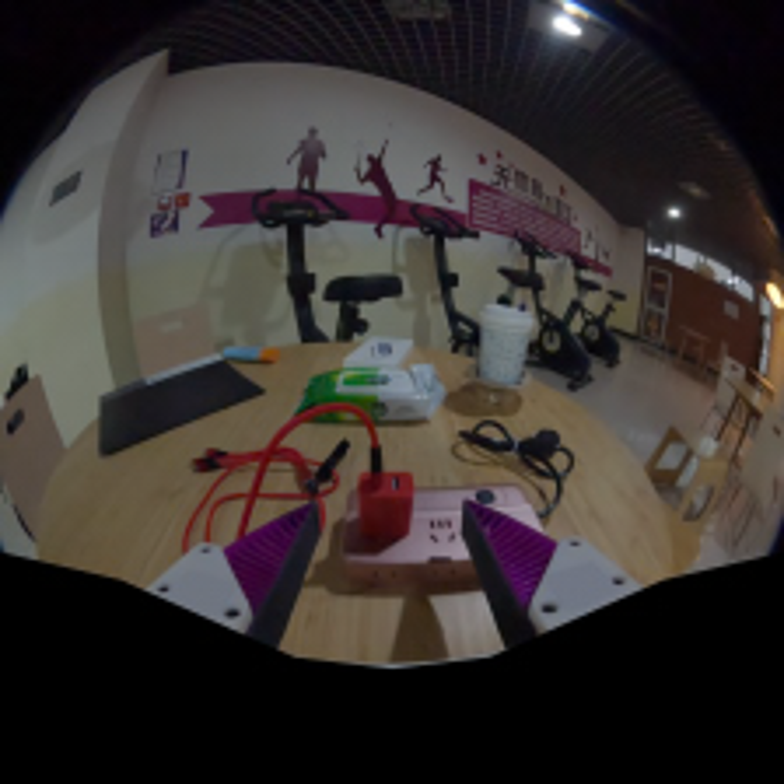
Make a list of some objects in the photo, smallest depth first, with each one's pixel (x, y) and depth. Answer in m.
- red charger: [383, 502], 0.194 m
- pink power strip: [435, 554], 0.194 m
- red cable: [229, 463], 0.311 m
- black cable: [537, 449], 0.334 m
- black notebook: [141, 428], 0.347 m
- green wet wipes pack: [383, 393], 0.418 m
- white plastic cup: [505, 334], 0.432 m
- white box: [379, 351], 0.632 m
- exercise bike: [351, 295], 1.013 m
- wooden chair: [169, 341], 1.028 m
- exercise bike: [435, 225], 1.852 m
- exercise bike: [554, 348], 2.733 m
- exercise bike: [596, 334], 3.382 m

